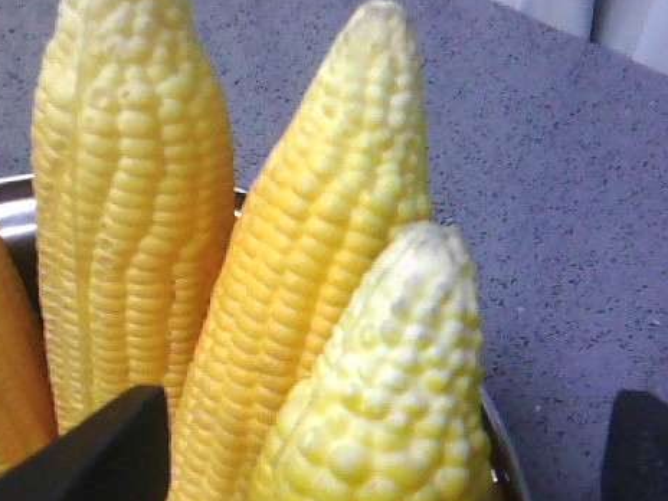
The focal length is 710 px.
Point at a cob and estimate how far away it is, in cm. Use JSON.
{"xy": [133, 154], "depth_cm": 14.9}
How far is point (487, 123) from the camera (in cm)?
43.4
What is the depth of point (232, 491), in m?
0.161
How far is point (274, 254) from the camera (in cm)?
14.6
